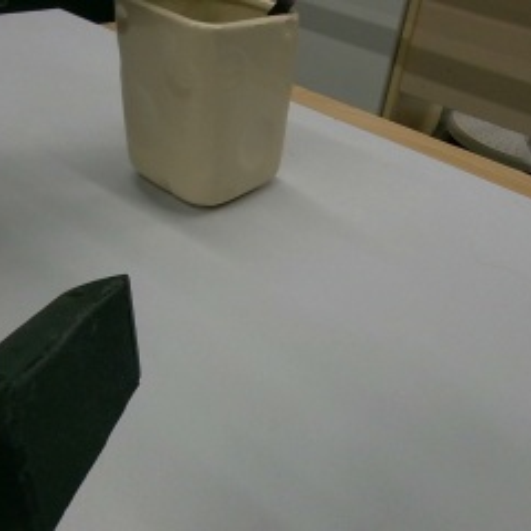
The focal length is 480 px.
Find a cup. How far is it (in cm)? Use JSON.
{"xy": [209, 105], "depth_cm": 24.7}
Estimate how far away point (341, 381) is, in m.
0.209
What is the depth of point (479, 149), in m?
1.792
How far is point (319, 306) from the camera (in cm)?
24.3
